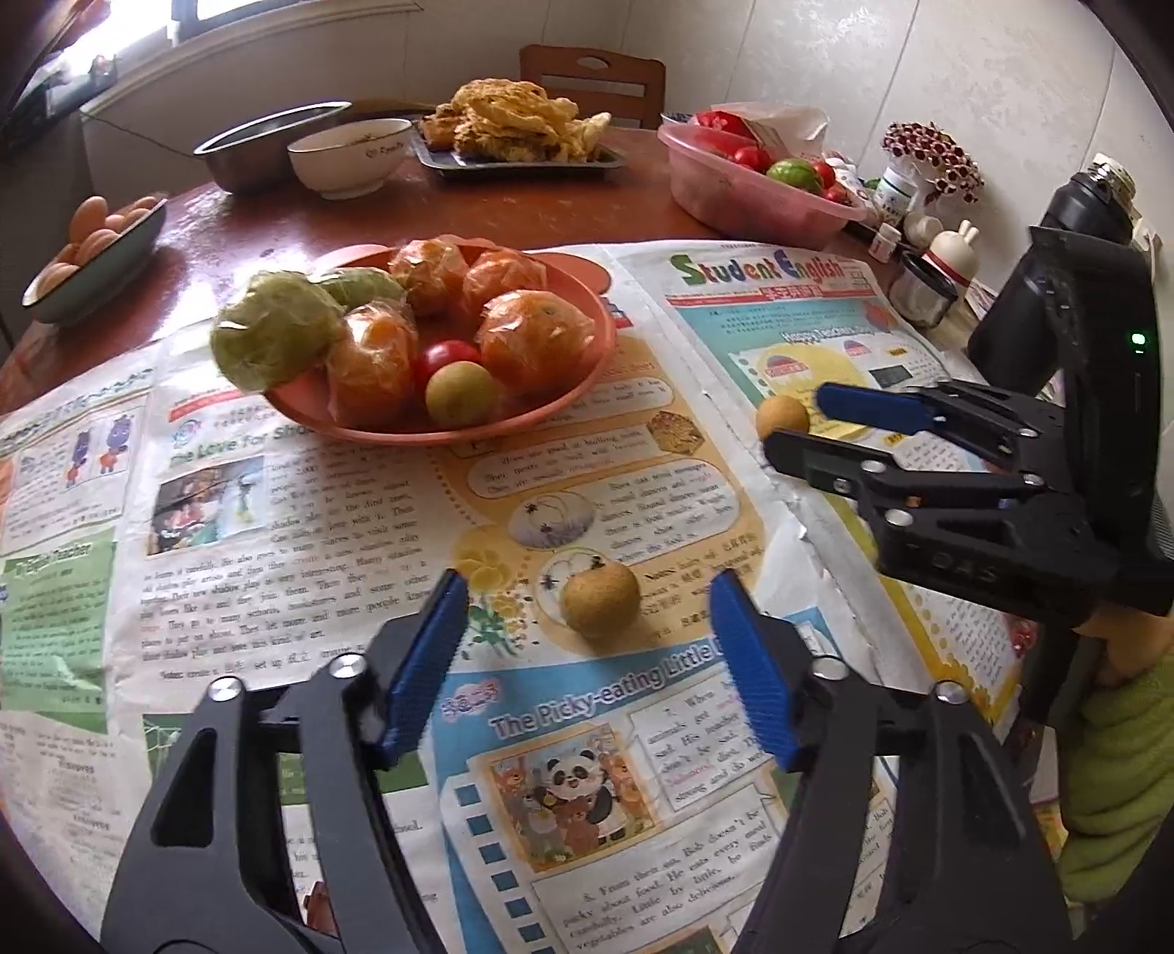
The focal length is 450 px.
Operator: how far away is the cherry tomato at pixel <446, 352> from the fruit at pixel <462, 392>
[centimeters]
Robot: A straight line from the fruit at pixel <462, 392> to the cherry tomato at pixel <446, 352> would be 2.9 cm long.
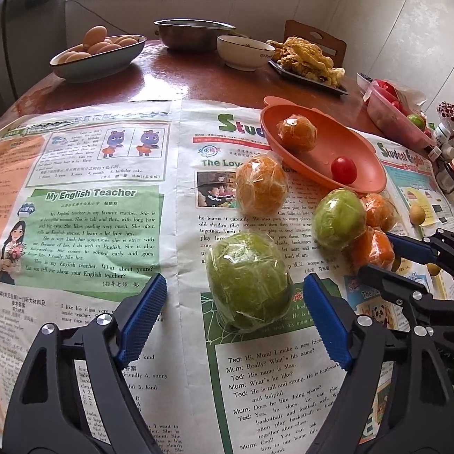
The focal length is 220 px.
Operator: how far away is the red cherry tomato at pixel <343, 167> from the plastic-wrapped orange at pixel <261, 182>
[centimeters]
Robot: A straight line from the plastic-wrapped orange at pixel <261, 182> to the red cherry tomato at pixel <343, 167> would be 11.0 cm long.
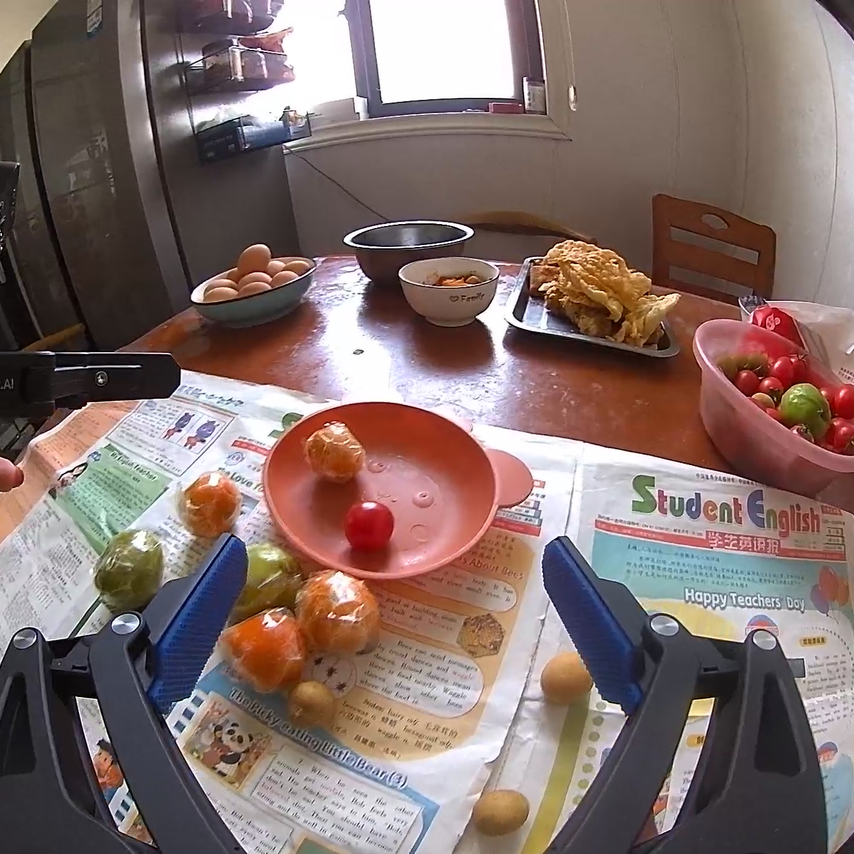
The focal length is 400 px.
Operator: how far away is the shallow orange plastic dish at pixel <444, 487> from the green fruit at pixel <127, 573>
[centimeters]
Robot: A straight line from the green fruit at pixel <127, 573> to the shallow orange plastic dish at pixel <444, 487> would be 20.8 cm long.
